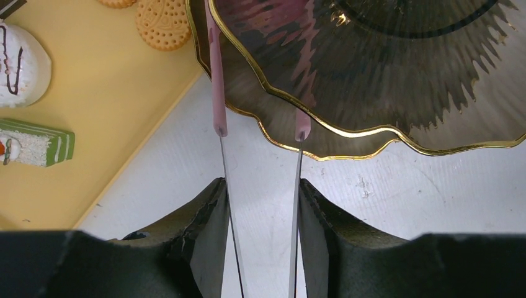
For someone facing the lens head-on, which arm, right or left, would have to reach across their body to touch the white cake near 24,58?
left

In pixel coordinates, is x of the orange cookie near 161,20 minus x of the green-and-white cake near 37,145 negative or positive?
positive

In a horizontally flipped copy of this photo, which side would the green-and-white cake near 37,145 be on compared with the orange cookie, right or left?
right

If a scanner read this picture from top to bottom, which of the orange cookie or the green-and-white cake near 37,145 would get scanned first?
the orange cookie

